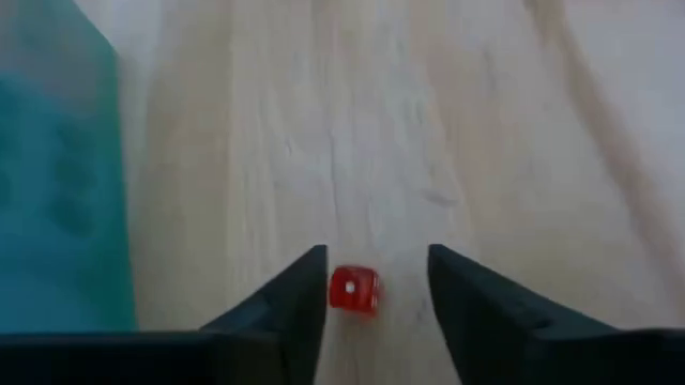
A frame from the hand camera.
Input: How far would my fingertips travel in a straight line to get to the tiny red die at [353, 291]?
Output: Roughly 0.5 inches.
